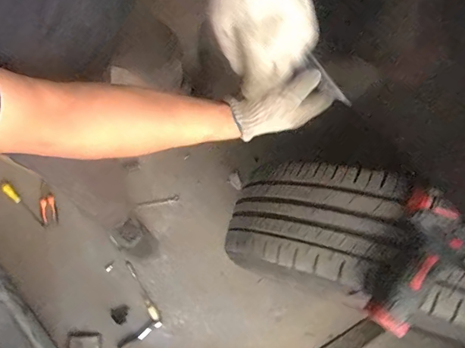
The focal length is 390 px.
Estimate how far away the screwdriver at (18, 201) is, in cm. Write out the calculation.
Edge pixels: (0, 182), (44, 226)
Real size parallel to the image plane ≈ 20.6 cm
Size in the image = √((44 − 0)² + (226 − 182)²) = 62 px
Depth = focal length × real size / size in the image = 390 × 20.6 / 62 = 129.6 cm
